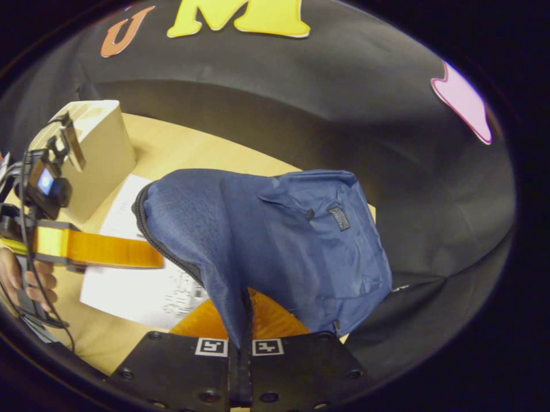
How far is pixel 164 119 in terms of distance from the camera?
43.2 centimetres

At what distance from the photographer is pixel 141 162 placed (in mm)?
331

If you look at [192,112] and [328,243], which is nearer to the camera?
[328,243]

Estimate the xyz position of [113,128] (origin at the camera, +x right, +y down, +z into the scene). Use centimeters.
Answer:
(-25.3, -16.1, 20.2)

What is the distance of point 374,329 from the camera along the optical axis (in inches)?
19.11

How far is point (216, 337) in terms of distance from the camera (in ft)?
0.203

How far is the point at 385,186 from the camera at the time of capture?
0.352 meters

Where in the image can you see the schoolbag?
(268, 240)

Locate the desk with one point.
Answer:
[193, 154]

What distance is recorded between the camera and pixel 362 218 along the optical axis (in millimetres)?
292

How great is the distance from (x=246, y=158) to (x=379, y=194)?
1.022 feet

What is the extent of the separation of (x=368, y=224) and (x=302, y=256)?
0.133 meters

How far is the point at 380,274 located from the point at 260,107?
38.8 cm

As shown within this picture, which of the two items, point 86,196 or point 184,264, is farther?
point 86,196

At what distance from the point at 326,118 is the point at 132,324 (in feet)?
1.610

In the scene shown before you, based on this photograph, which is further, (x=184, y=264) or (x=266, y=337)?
(x=184, y=264)

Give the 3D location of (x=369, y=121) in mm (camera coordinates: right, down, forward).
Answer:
(165, -161, 259)

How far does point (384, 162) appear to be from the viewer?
12.14 inches

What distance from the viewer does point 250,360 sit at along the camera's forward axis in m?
0.046
